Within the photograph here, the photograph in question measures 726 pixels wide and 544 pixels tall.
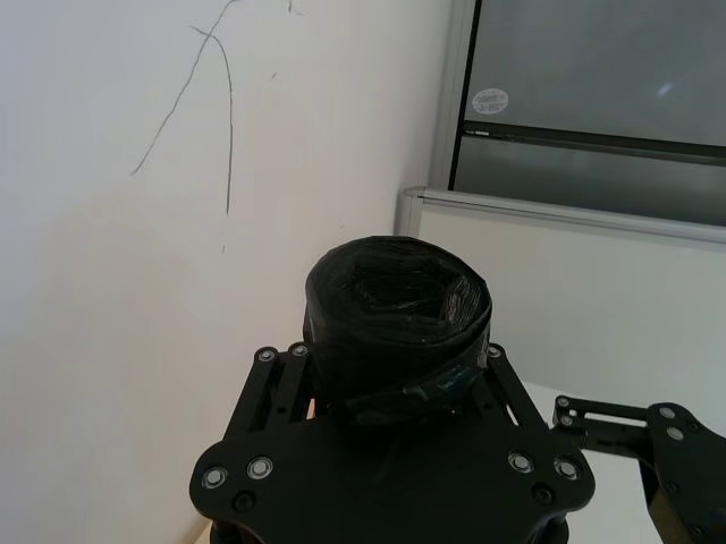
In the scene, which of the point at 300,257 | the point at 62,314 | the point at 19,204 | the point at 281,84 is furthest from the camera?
the point at 300,257

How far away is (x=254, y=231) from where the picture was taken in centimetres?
35.9

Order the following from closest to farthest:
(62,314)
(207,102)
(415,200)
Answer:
1. (62,314)
2. (207,102)
3. (415,200)

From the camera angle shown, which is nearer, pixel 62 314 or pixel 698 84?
pixel 62 314

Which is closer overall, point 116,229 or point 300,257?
point 116,229

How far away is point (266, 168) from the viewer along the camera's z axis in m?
0.348

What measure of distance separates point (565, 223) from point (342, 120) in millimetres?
528

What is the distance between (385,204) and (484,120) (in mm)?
505

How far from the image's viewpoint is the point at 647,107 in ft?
3.345

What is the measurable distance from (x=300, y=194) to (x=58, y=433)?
0.893 feet

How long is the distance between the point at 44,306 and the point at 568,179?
3.778 ft

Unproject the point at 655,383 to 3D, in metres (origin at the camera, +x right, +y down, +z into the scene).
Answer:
(0.576, 0.216, 0.868)

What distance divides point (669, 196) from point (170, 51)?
120.4cm

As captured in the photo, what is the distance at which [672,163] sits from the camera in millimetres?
1050

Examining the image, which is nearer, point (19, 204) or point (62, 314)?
point (19, 204)

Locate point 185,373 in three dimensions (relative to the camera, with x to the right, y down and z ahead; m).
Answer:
(-0.127, 0.072, 0.321)

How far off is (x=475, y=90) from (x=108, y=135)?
1.047 m

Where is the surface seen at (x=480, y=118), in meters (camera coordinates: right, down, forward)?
(0.295, -0.387, 1.108)

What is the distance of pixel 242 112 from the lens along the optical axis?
295mm

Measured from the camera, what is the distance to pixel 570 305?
2.820ft

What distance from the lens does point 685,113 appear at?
1006mm

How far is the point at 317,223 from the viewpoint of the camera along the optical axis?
48.8 cm

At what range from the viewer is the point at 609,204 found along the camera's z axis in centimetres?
110.8
